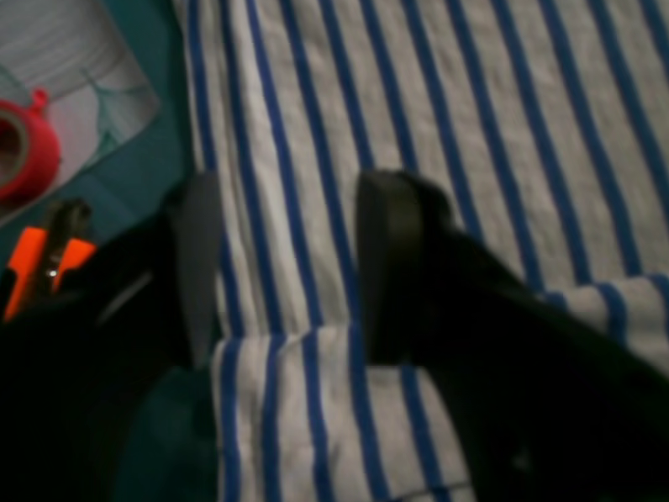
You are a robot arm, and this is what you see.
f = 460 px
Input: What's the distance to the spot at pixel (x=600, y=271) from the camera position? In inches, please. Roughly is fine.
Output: It's 7 in away.
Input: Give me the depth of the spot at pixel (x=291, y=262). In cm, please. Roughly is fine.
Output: Approximately 19 cm.
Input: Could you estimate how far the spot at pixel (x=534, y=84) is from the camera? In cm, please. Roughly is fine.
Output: Close to 19 cm.
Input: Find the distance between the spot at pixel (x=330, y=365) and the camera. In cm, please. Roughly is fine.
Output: The spot at pixel (x=330, y=365) sits about 17 cm away.
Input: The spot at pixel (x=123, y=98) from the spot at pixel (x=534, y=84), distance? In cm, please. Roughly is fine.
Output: ~18 cm
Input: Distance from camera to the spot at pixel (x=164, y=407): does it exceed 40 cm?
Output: No.
